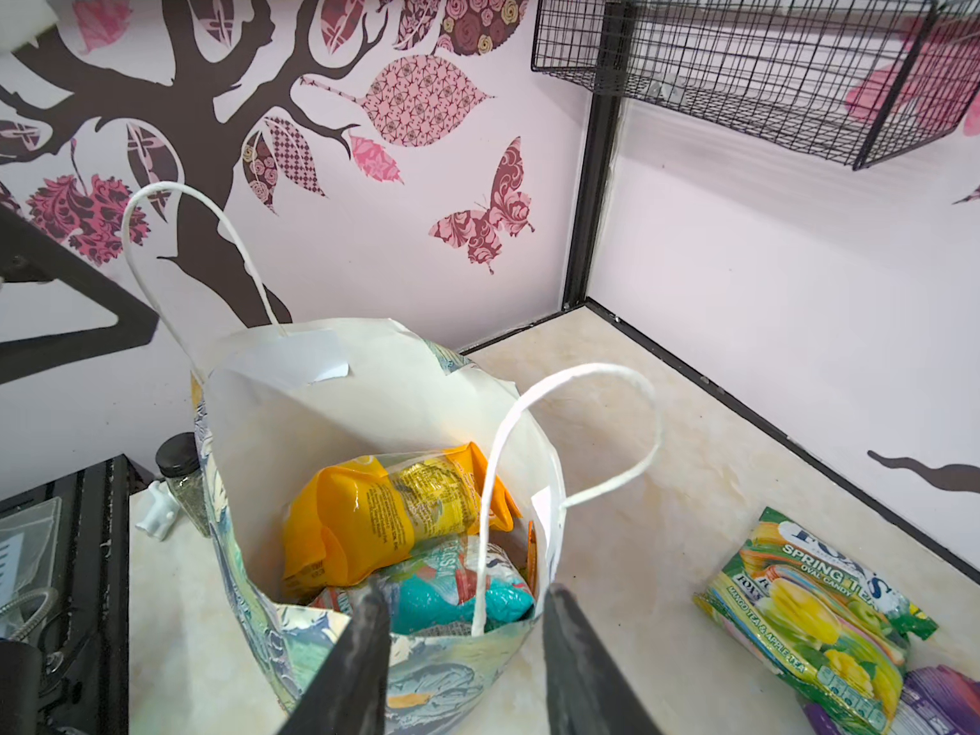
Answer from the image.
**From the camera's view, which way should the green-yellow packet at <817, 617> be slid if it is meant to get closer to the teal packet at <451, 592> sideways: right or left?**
left

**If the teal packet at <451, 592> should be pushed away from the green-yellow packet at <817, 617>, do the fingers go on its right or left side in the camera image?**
right

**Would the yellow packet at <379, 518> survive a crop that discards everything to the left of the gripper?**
no

